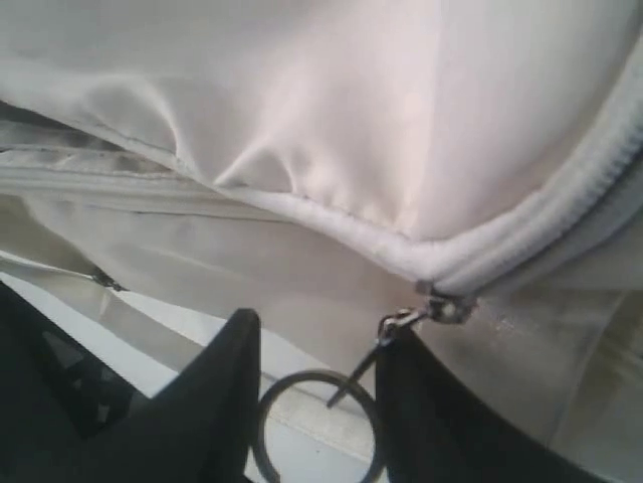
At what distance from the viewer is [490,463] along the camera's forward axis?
0.063 meters

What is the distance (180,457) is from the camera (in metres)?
0.062

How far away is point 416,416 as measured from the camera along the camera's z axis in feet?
0.258

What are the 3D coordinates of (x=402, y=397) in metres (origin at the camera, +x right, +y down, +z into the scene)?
(0.013, 0.029, 0.081)

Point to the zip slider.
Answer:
[442, 303]

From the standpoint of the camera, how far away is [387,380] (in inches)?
3.42

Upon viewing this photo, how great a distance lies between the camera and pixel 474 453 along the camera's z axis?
0.212 feet

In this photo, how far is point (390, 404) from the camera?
0.261 feet

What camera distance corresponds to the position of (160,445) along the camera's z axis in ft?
0.213

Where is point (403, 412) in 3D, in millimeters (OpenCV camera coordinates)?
(13, 30, 77)

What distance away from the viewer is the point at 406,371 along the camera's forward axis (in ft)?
0.287
